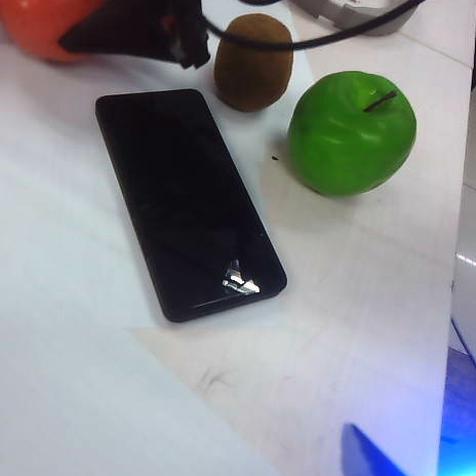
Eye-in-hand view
1. Is the target, the fruit seen at [351, 140], left or right of where the fingers are?
Right
2. fingertips—the kiwi seen at [252, 78] distance in inches? Roughly is fine.
11 inches
3. Would a 4 inches advance of the TCP along its approach vector fall short of the fruit seen at [351, 140]?
Yep
